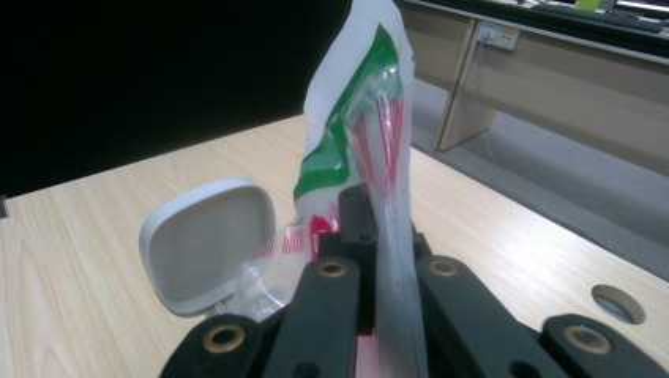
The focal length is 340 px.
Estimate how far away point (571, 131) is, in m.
1.38
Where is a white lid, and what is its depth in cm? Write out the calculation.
Pixel: (205, 232)
Edges: (150, 278), (271, 203)
Span in pixels = √((271 − 150)² + (278 − 203)²) = 142 px
Actual span ≈ 7.4 cm
Distance = focal length × actual span / span in pixels = 340 × 7.4 / 142 = 17.7 cm
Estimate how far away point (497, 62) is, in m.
1.45
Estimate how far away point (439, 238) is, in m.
0.42
